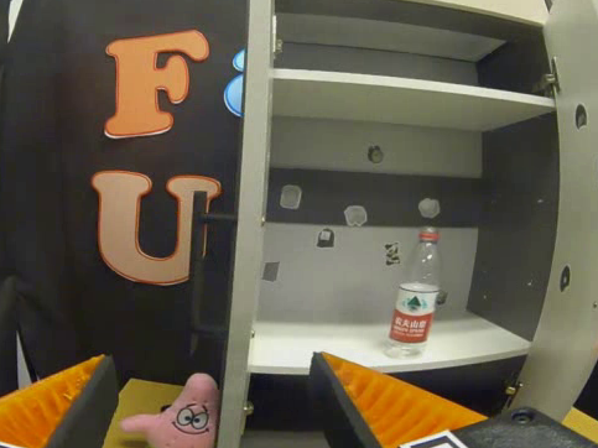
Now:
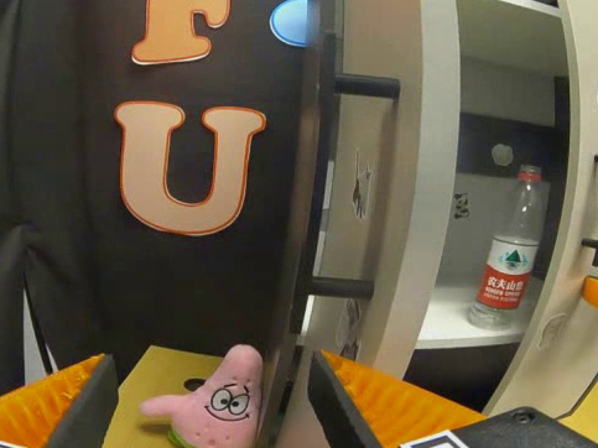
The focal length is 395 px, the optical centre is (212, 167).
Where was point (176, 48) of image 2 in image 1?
[143, 123]
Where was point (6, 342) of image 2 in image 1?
[3, 376]
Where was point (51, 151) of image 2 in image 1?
[36, 211]
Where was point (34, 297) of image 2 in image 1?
[26, 338]
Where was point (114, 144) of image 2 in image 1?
[91, 207]
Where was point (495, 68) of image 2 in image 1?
[425, 131]
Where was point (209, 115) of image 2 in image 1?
[173, 183]
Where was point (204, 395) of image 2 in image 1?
[171, 413]
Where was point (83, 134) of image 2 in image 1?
[64, 196]
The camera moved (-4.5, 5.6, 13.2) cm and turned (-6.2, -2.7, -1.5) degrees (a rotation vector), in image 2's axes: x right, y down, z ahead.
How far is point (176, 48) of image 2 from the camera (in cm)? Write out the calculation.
In image 1: (143, 123)
Lens distortion: too large to triangulate
Depth by eye ≈ 83.3 cm
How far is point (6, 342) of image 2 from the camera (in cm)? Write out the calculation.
In image 1: (3, 376)
Lens distortion: too large to triangulate
Depth by eye ≈ 74.9 cm
